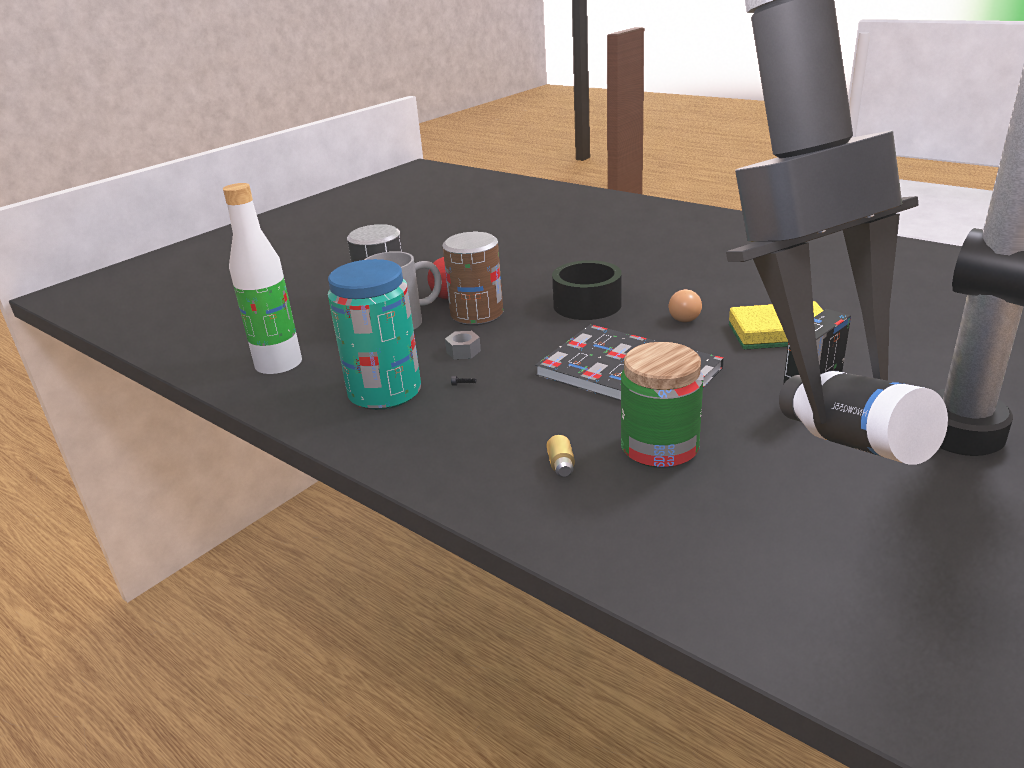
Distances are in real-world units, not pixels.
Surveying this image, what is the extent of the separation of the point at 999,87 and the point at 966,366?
5.005 feet

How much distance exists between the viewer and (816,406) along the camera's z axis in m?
0.477

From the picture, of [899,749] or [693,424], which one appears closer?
[899,749]

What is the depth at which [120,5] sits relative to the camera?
12.082 feet

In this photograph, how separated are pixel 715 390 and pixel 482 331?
0.328m

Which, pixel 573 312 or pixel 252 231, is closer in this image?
pixel 252 231

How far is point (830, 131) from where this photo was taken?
430mm

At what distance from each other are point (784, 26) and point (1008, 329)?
45.4 cm

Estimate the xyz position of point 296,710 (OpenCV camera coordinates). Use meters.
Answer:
(-0.365, 0.552, 1.370)

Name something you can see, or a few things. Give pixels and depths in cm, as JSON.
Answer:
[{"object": "bottle", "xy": [872, 415], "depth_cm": 44.8}, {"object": "plug", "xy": [560, 455], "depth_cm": 79.2}]

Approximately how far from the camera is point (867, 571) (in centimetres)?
66.0

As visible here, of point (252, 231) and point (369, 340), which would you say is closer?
point (369, 340)

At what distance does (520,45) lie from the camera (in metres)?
5.818

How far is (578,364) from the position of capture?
962 millimetres

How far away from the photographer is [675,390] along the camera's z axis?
753mm

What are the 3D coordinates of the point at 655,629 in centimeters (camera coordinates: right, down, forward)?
(11.0, 18.8, 62.2)

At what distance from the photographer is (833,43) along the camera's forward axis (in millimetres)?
423

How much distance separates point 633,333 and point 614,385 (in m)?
0.160
